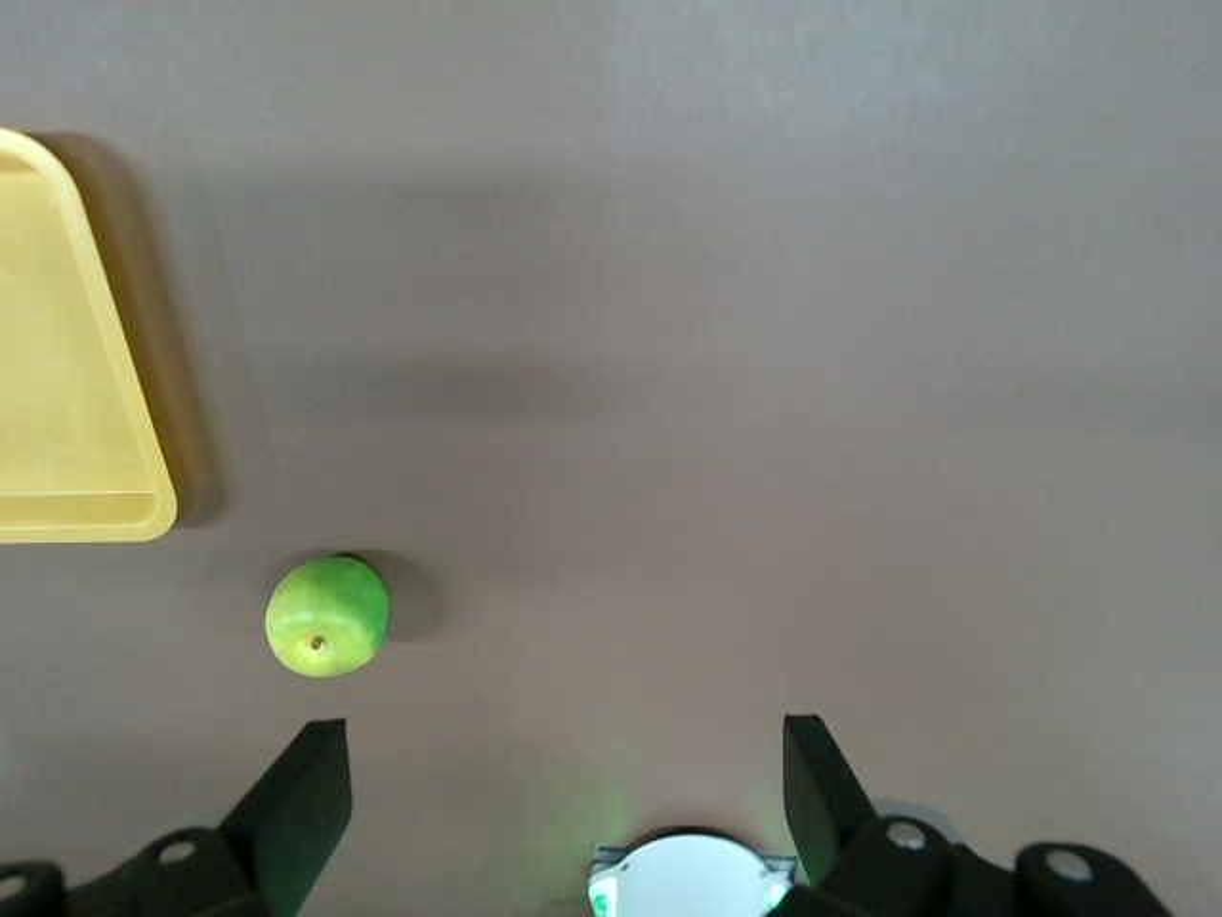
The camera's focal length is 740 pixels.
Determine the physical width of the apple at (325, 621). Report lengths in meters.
About 0.078 m
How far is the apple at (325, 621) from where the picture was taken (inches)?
About 19.2 in
